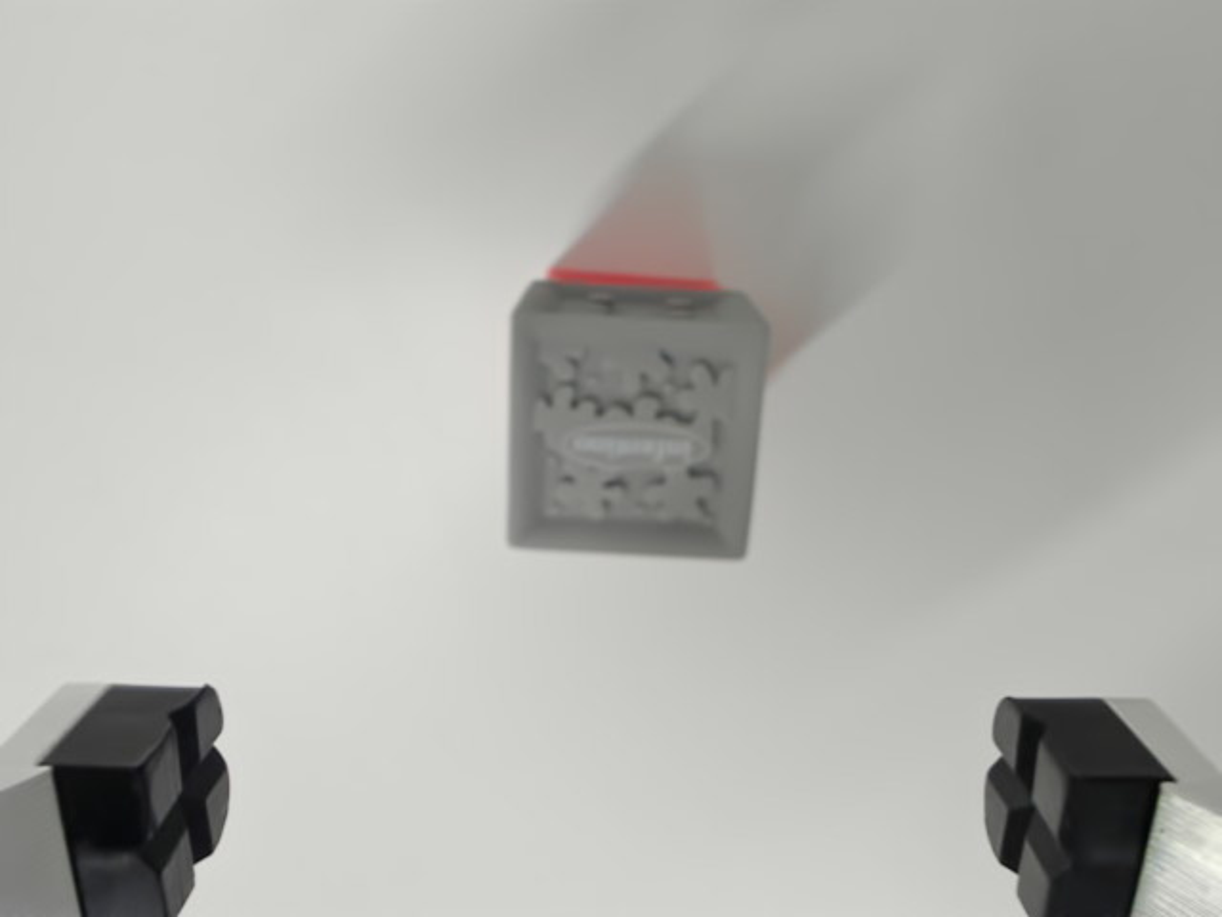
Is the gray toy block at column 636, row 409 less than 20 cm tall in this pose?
yes

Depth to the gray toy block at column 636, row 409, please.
20.9 cm

